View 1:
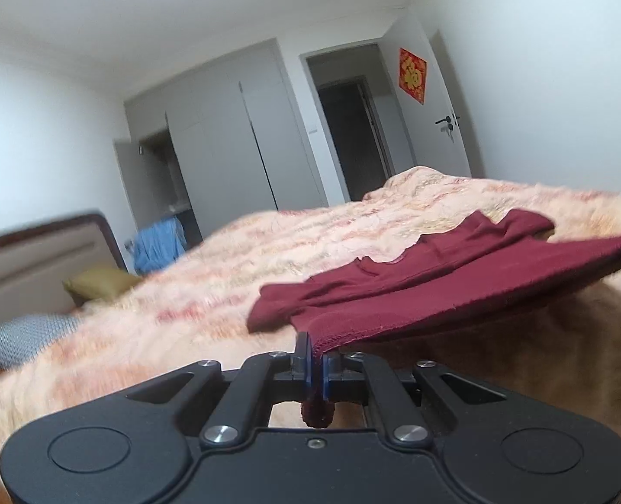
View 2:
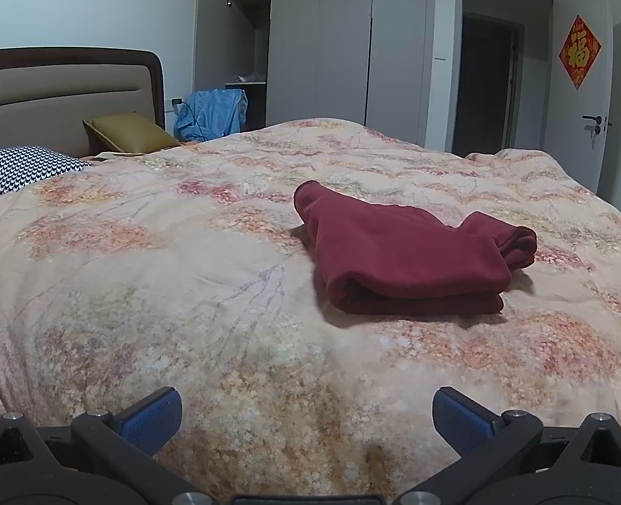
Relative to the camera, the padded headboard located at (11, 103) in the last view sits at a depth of 1.14 m.
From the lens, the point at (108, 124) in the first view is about 2.54 m away.
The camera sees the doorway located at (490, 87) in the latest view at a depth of 3.91 m.
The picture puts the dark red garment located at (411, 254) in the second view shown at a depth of 0.38 m.
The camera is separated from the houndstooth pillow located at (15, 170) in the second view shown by 0.92 m.
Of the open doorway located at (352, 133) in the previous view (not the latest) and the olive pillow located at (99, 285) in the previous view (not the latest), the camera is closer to the olive pillow.
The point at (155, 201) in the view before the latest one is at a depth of 3.16 m.
